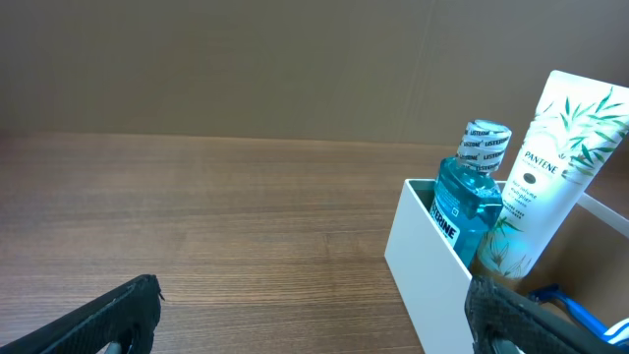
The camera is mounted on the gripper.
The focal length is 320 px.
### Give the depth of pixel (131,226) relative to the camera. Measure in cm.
37

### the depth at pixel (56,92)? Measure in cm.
53

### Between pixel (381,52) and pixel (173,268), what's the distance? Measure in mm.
465

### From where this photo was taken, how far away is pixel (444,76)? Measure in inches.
23

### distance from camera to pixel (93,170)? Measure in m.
0.47

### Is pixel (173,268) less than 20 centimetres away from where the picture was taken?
no

